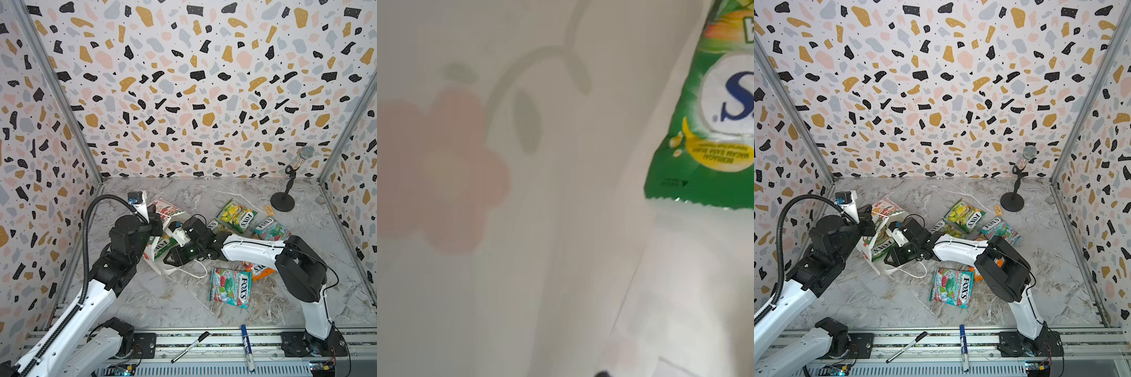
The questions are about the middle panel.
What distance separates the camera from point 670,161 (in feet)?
0.482

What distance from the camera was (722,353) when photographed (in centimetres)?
12.6

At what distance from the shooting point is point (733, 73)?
12.9 cm

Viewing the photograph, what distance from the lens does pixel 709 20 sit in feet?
0.490

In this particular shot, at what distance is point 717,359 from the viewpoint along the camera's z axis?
126 mm

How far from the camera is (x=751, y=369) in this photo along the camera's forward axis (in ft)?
0.384

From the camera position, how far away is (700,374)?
0.129 metres

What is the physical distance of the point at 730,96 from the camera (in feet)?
0.420
